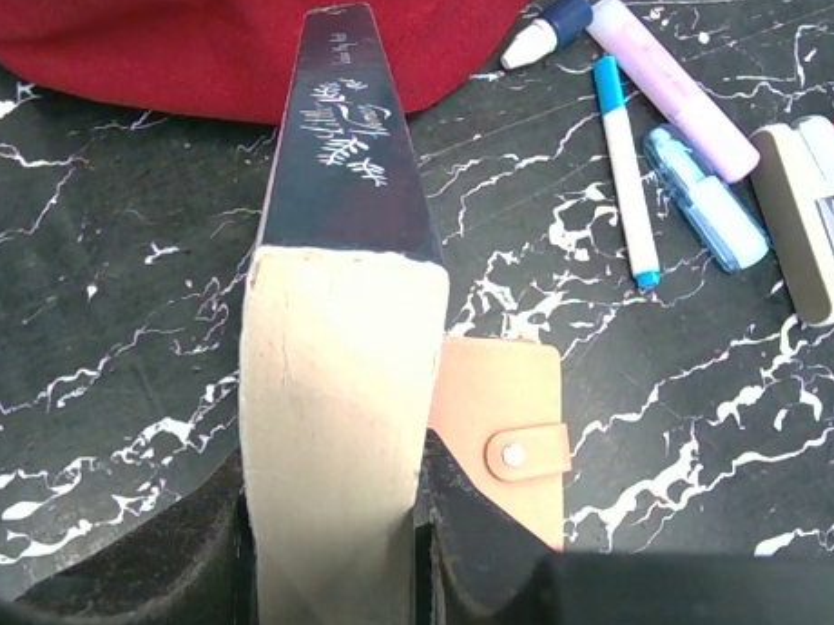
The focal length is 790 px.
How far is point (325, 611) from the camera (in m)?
0.101
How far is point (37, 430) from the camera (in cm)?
33.9
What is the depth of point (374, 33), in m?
0.202
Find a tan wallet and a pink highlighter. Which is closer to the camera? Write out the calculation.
Tan wallet: pixel (499, 424), depth ≈ 35.0 cm
Pink highlighter: pixel (617, 29), depth ≈ 40.5 cm
Depths: 35.0 < 40.5
Closer to the camera: tan wallet
